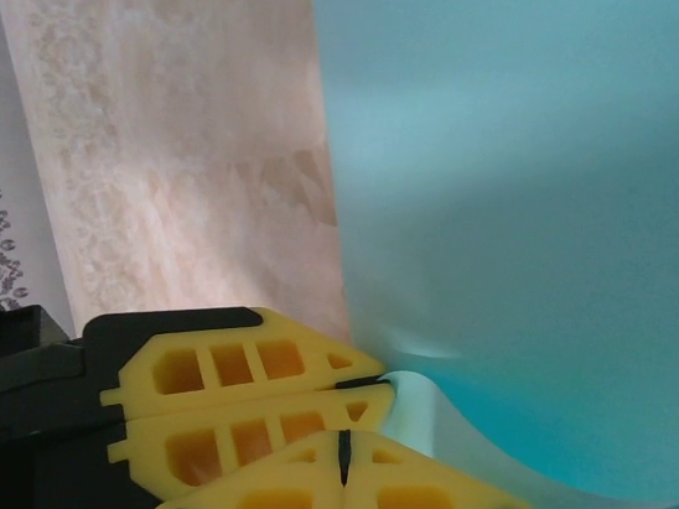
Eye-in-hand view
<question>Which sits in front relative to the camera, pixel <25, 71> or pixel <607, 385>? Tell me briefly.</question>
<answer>Comparing pixel <25, 71> and pixel <607, 385>, the smaller distance from the camera belongs to pixel <607, 385>.</answer>
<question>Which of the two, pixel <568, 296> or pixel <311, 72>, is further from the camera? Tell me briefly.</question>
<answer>Of pixel <568, 296> and pixel <311, 72>, the one with the larger depth is pixel <311, 72>.</answer>
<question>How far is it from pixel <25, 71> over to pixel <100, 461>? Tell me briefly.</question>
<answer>Straight-line distance, pixel <25, 71> to pixel <100, 461>: 47.3cm.</answer>
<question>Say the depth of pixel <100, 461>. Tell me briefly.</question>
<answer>Pixel <100, 461> is at a depth of 8.8cm.</answer>
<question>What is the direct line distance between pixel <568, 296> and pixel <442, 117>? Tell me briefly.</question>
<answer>The vector from pixel <568, 296> to pixel <442, 117> has a length of 4.2cm.</answer>
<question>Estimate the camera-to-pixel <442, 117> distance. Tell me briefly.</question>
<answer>The z-distance from the camera to pixel <442, 117> is 9.7cm.</answer>
